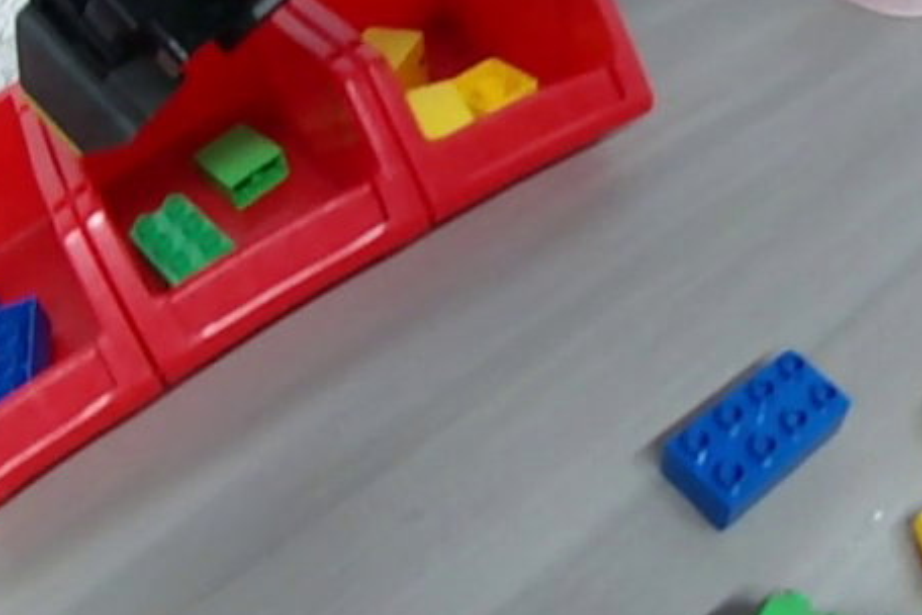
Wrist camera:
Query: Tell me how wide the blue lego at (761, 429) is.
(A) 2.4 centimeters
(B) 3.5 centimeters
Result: (B)
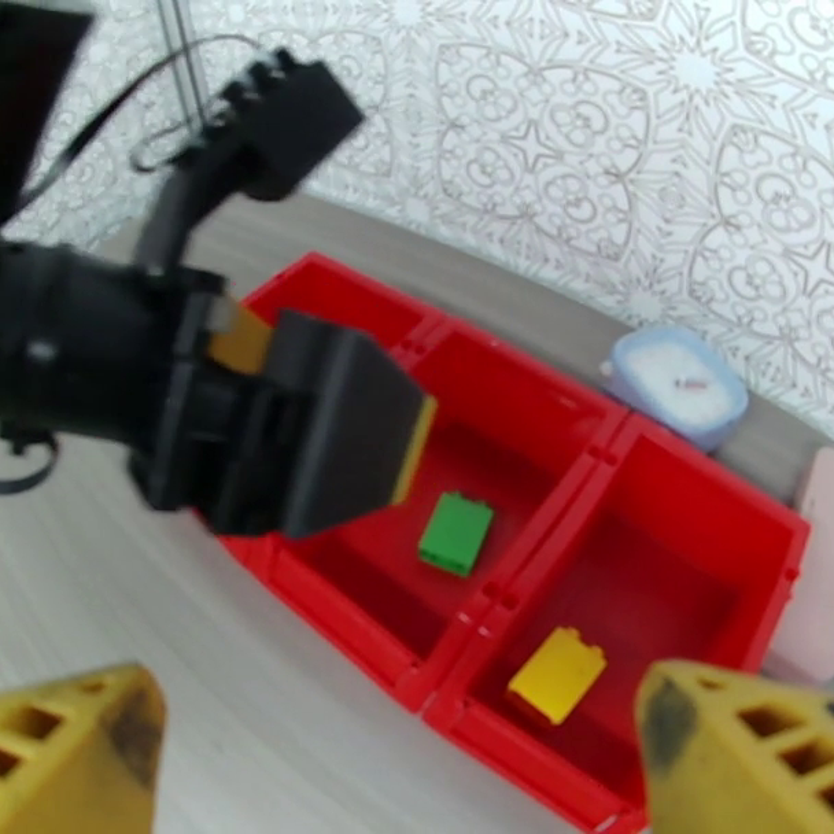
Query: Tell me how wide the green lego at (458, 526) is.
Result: 3.1 centimeters
